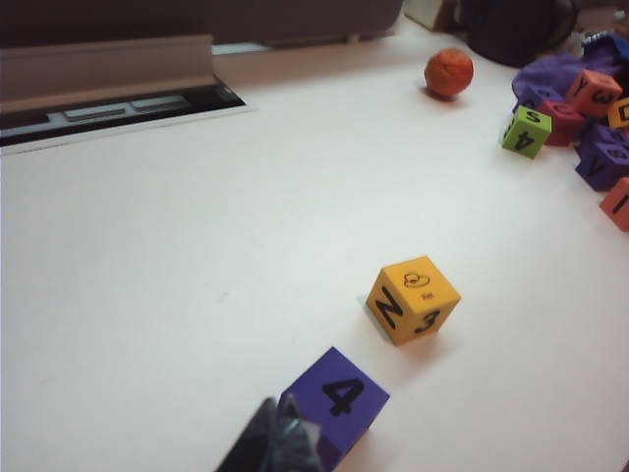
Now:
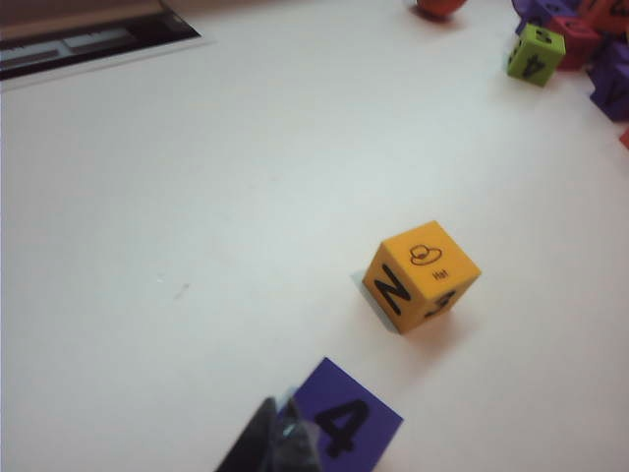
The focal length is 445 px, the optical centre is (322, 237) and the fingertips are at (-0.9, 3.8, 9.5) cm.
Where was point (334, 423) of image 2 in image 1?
[336, 393]
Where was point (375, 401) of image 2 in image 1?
[369, 381]
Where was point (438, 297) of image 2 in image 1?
[425, 313]
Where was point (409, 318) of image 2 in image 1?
[402, 331]
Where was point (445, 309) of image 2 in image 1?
[433, 328]
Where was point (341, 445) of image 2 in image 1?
[341, 408]
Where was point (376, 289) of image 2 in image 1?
[377, 308]
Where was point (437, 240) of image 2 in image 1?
[427, 270]
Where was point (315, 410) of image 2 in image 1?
[322, 382]
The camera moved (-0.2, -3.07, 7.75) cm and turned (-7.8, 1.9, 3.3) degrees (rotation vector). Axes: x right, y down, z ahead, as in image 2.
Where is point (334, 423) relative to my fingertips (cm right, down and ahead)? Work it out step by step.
In image 1: (336, 393)
Lens distortion: small
With the camera's turn undone = (336, 393) rotated by (7.8, -1.9, -3.3) degrees = (328, 327)
Parallax in y = 327 - 423 = -96 px
Pixels from centre = 327 - 237 = 90 px
Depth = (focal length × move down - pixels from centre × move ahead) / parallax = (445 × (-3.07) - 90 × 7.75) / (-96) = (-1366.15 - 697.5) / (-96) = -2063.65 / (-96) = 21.5 cm
Right of the camera = (x - centre x) × depth / focal length = (334 - 322) × 21.5 / 445 = 0.6 cm
Down from the camera = (y - centre y) × depth / focal length = (423 - 237) × 21.5 / 445 = 9.0 cm
From the fingertips = (right, down, depth) - fingertips = (0.6, 9.0, 21.5) - (-0.9, 3.8, 9.5) = (1.5, 5.2, 12.0) cm
Is that point where the fingertips would close? no
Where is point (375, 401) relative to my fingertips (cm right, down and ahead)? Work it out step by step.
In image 1: (369, 381)
Lens distortion: small
With the camera's turn undone = (369, 381) rotated by (7.8, -1.9, -3.3) degrees = (359, 314)
Parallax in y = 314 - 401 = -87 px
Pixels from centre = 314 - 237 = 77 px
Depth = (focal length × move down - pixels from centre × move ahead) / parallax = (445 × (-3.07) - 77 × 7.75) / (-87) = (-1366.15 - 596.75) / (-87) = -1962.9 / (-87) = 22.6 cm
Right of the camera = (x - centre x) × depth / focal length = (375 - 322) × 22.6 / 445 = 2.7 cm
Down from the camera = (y - centre y) × depth / focal length = (401 - 237) × 22.6 / 445 = 8.3 cm
From the fingertips = (right, down, depth) - fingertips = (2.7, 8.3, 22.6) - (-0.9, 3.8, 9.5) = (3.6, 4.5, 13.1) cm
Is that point where the fingertips would close? no
